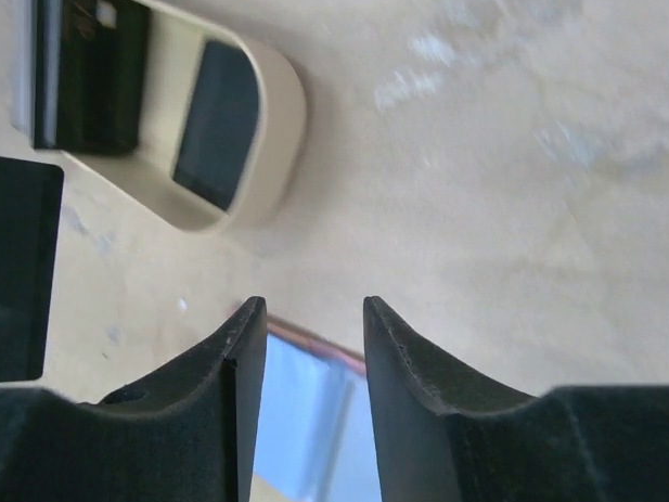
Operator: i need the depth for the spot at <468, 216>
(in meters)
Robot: 0.213 m
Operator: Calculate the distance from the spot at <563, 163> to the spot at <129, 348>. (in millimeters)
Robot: 310 mm
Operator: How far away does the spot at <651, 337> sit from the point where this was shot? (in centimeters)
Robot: 18.6 cm
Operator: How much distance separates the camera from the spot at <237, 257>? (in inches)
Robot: 11.1 in
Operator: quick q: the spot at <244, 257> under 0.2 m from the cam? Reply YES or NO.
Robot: NO
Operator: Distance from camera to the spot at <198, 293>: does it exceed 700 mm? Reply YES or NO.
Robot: NO
